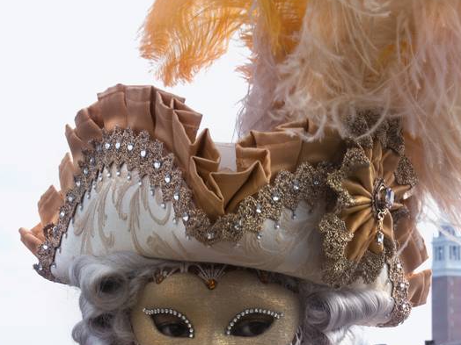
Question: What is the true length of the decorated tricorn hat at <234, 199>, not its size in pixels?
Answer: 0.32 m

